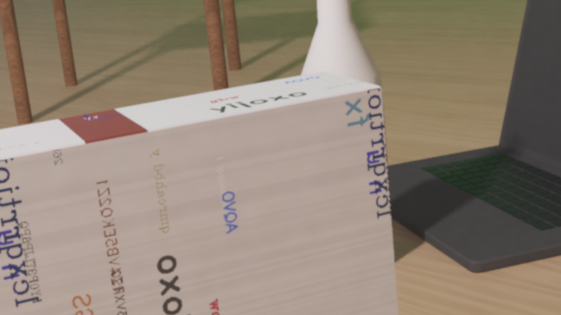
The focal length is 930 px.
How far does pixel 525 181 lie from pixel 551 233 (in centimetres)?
16.8

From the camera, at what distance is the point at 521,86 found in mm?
1201

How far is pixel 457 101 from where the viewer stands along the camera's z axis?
1.57 m

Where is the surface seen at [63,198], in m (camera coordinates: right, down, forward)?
(-0.082, 0.016, 0.349)

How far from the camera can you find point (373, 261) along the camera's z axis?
41.2 cm

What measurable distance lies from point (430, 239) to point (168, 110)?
1.958 ft

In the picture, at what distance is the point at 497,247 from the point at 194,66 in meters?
1.43

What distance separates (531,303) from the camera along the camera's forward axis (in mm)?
797

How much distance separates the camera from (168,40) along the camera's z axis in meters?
2.75

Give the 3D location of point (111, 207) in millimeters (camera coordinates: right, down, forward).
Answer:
(-65, 19, 358)

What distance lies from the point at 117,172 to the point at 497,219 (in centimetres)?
67.6

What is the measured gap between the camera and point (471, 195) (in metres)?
1.05

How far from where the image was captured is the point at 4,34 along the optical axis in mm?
1705

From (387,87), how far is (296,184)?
1.37 metres

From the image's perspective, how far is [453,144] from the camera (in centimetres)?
130.9

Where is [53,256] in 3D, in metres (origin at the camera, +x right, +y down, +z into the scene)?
(-0.086, 0.038, 0.352)

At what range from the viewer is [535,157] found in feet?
3.81
